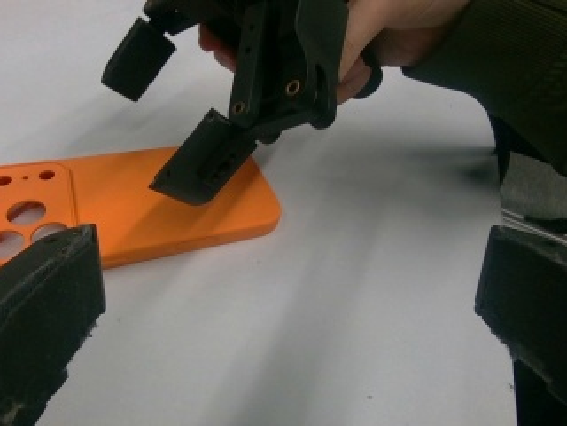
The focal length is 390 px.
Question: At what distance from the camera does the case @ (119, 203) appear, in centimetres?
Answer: 19.4 centimetres

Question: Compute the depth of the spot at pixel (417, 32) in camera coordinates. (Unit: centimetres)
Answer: 20.0 centimetres

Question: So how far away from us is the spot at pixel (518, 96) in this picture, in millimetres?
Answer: 219 millimetres

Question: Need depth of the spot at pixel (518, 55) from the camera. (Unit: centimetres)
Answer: 20.3 centimetres

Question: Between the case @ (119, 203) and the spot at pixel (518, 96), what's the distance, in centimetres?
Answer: 22.2 centimetres

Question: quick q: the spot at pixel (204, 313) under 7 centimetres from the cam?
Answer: Nope

